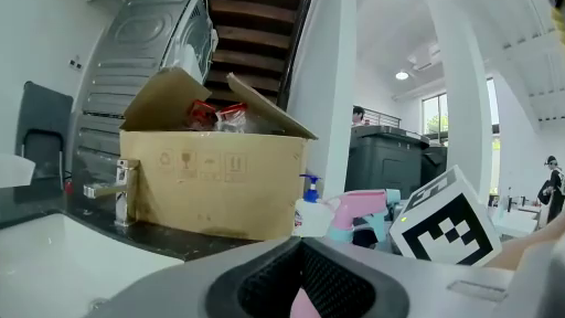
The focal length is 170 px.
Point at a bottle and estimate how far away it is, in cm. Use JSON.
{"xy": [312, 215], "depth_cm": 30.8}
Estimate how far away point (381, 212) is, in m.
0.169
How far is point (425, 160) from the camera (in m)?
1.100
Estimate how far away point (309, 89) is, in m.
1.167
